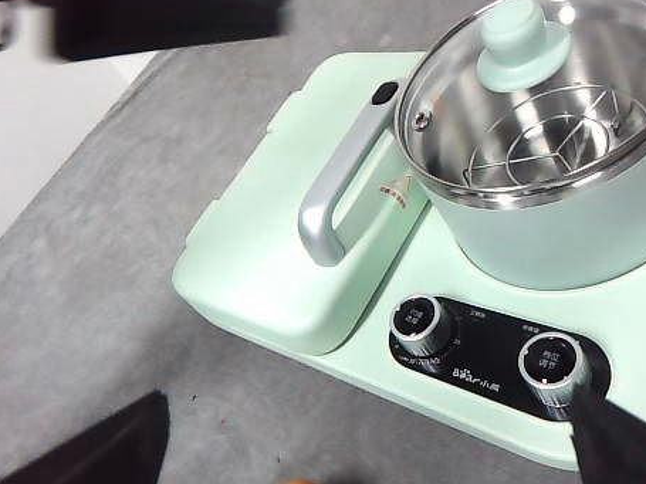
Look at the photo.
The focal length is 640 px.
Question: Which is nearer to us in this shot, the steamer near (585, 215) or the point at (612, 132)?
Answer: The steamer near (585, 215).

Question: What's the distance from my viewpoint to the point at (496, 117)?
Answer: 0.379 m.

Question: Which has more distance from the camera: the point at (33, 112) or the point at (526, 408)?
Answer: The point at (33, 112).

